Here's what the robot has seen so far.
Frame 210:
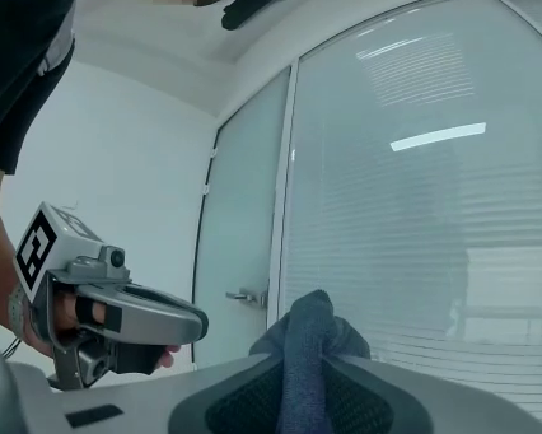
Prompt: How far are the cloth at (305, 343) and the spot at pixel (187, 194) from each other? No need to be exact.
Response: Around 63 in.

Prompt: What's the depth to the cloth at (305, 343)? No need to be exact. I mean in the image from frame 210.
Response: Looks like 3 in.

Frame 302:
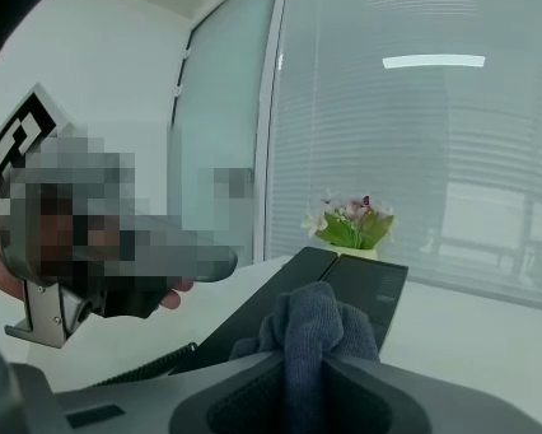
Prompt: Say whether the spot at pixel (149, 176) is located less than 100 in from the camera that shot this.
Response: yes

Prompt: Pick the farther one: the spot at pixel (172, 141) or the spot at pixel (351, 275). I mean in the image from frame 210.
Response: The spot at pixel (172, 141) is more distant.

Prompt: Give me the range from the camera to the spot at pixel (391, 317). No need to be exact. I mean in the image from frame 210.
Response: I'd say 15 in.

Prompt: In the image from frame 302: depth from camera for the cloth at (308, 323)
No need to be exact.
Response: Close to 3 in.

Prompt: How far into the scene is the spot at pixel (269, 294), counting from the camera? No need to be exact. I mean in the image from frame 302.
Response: Around 6 in.

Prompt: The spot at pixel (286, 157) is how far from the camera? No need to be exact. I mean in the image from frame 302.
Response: 25 in or so.

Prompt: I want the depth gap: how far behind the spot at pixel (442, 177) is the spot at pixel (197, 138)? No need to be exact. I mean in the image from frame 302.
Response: 28 in.

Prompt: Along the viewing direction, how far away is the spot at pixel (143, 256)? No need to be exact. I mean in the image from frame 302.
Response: The depth is 4 in.

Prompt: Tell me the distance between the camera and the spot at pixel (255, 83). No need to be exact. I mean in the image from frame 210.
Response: The spot at pixel (255, 83) sits about 55 in away.

